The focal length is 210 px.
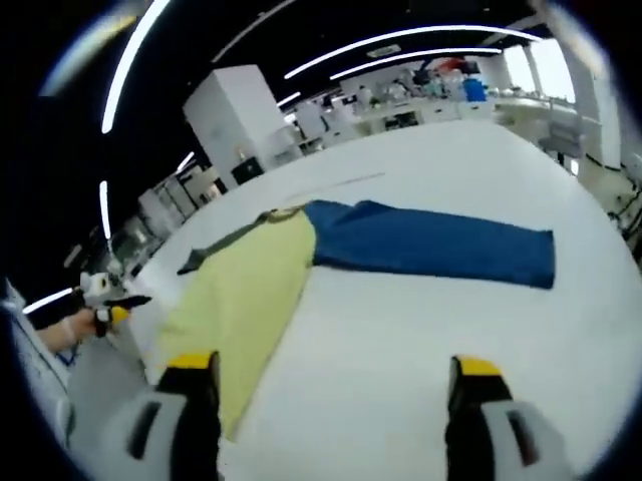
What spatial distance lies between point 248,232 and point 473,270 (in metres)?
0.474

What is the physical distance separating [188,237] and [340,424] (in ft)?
3.587

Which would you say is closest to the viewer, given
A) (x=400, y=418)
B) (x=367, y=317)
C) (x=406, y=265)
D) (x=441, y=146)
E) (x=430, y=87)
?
(x=400, y=418)

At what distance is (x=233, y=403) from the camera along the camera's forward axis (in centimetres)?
16.1

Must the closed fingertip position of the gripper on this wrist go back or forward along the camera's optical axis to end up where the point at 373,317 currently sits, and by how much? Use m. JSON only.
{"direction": "forward", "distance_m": 0.051}

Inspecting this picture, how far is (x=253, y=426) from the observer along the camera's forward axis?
5.36 inches

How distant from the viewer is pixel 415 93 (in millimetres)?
3940

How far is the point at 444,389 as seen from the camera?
108 millimetres

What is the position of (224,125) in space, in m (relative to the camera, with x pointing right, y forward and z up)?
(-1.524, 2.297, 1.860)

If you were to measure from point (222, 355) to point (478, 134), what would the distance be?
0.840 meters

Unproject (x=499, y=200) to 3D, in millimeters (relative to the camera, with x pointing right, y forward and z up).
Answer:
(244, 226, 80)

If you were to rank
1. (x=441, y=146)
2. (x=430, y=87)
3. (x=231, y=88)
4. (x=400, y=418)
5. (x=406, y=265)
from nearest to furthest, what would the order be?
(x=400, y=418) < (x=406, y=265) < (x=441, y=146) < (x=231, y=88) < (x=430, y=87)

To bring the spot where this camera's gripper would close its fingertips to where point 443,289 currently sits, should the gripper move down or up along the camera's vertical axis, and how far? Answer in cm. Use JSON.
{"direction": "up", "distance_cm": 2.6}

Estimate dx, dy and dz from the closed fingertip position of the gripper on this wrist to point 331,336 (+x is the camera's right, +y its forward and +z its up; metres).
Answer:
(-0.011, 0.055, -0.018)

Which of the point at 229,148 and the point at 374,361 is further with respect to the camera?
the point at 229,148

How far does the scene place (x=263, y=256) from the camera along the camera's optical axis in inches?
13.35

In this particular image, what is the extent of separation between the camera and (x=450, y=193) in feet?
0.957

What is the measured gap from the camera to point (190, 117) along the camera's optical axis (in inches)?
89.74

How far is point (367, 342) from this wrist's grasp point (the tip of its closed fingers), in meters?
0.044

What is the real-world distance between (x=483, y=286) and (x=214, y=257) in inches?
20.15

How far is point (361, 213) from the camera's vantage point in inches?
13.05

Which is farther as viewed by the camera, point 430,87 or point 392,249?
point 430,87

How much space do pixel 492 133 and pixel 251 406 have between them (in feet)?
2.819

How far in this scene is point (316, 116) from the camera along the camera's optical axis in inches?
80.85

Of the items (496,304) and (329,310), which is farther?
(329,310)

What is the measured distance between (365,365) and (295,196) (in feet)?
1.658

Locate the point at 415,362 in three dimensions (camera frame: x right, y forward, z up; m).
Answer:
(0.063, 0.133, -0.079)
